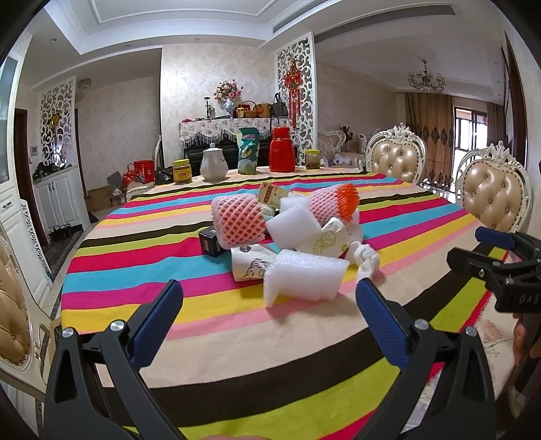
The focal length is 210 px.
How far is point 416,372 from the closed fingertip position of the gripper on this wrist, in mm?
102

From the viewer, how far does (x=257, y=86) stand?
107.63 inches

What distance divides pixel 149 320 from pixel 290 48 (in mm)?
3448

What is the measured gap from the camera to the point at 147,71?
253.6 cm

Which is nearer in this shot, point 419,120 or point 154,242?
point 154,242

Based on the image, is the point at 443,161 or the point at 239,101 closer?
the point at 239,101

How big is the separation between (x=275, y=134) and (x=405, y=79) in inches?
184.69

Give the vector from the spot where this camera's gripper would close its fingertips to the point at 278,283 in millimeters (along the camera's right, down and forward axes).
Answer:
(10, 35, 100)

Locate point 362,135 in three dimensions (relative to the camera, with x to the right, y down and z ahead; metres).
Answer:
(1.962, -1.836, 3.846)

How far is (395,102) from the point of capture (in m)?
4.348

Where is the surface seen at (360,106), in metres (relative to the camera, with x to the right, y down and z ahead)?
(2.029, -2.576, 3.808)

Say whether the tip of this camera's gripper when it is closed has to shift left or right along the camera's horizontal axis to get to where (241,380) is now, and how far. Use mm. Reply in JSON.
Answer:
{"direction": "left", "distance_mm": 26}

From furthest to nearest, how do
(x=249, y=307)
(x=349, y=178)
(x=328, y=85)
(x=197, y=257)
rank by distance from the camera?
(x=328, y=85)
(x=349, y=178)
(x=197, y=257)
(x=249, y=307)

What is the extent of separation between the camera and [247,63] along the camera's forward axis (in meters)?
2.538

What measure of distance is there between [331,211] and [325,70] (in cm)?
423.1

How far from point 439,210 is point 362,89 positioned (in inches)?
182.53

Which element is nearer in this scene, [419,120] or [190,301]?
[190,301]

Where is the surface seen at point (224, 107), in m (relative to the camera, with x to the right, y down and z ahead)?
(-0.640, -1.608, 2.562)

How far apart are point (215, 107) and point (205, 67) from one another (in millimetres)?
691

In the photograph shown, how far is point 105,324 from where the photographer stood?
7.11 inches

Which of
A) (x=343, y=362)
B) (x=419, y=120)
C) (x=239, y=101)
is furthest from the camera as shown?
(x=419, y=120)

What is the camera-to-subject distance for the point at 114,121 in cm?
269.9

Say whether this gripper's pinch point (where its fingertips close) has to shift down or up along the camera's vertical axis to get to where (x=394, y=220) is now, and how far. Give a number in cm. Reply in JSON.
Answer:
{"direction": "up", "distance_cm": 3.9}

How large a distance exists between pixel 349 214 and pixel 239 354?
0.277 metres

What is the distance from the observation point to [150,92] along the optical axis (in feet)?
9.261

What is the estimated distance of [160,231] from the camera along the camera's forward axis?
17.31 inches

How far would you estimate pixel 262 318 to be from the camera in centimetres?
22.2
